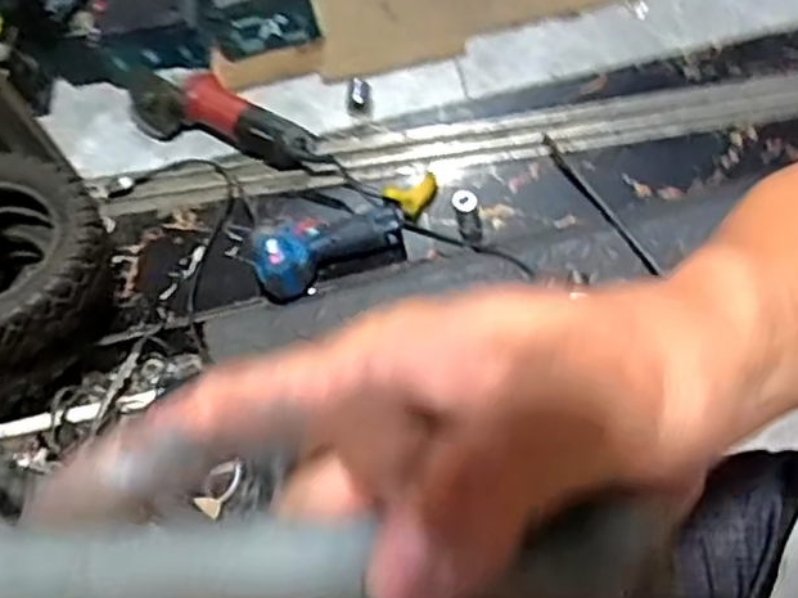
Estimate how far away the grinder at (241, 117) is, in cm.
118.3
